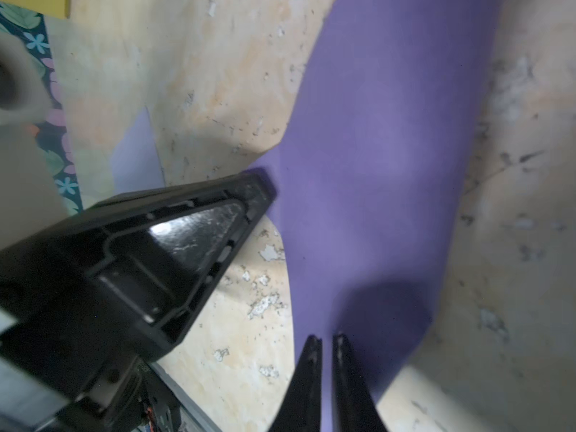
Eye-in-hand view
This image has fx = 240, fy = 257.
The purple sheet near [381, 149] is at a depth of 7.9 cm.
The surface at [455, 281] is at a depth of 7.4 cm.
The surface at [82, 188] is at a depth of 47.6 cm.
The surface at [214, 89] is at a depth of 15.1 cm.
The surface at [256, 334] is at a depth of 16.2 cm.
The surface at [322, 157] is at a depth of 9.8 cm.
